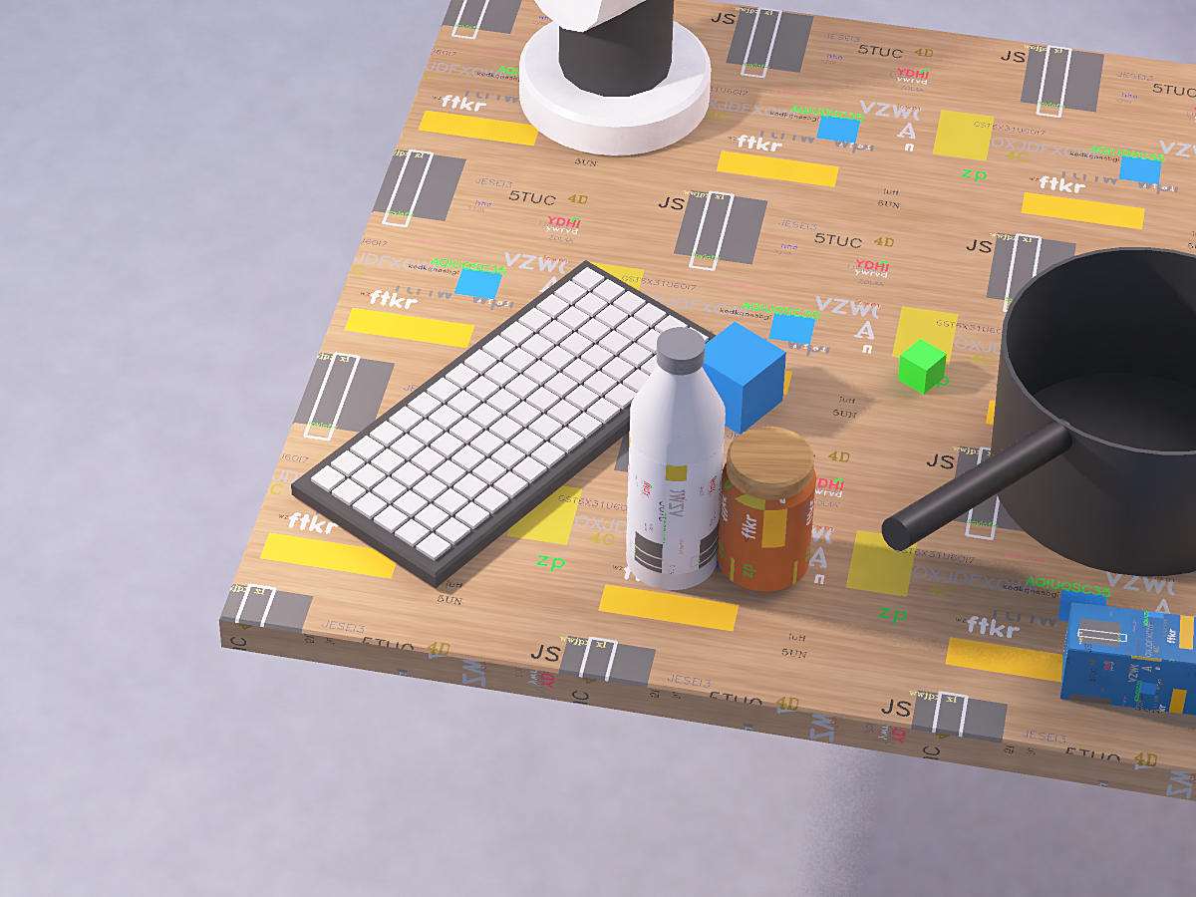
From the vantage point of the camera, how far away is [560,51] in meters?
2.584

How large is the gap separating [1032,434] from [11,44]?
5.851 feet

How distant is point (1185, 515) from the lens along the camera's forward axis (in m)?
2.235

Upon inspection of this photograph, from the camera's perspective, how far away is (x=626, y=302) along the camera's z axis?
2434 mm

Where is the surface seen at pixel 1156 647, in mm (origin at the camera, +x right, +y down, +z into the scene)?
(349, 124, 2166)

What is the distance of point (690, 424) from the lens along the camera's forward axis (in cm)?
216.3

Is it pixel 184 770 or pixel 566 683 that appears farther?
pixel 184 770

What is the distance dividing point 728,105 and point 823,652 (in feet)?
1.830

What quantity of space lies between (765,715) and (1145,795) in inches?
33.82

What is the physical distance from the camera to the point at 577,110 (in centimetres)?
255.7

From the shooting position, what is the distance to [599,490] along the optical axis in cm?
232.4

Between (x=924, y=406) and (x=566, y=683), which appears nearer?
(x=566, y=683)

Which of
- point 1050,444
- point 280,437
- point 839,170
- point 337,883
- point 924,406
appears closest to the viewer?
point 1050,444

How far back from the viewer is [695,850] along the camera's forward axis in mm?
2917

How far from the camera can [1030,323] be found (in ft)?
7.657

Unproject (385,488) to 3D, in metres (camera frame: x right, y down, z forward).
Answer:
(-0.141, 0.027, 2.299)

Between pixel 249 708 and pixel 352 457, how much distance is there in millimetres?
750
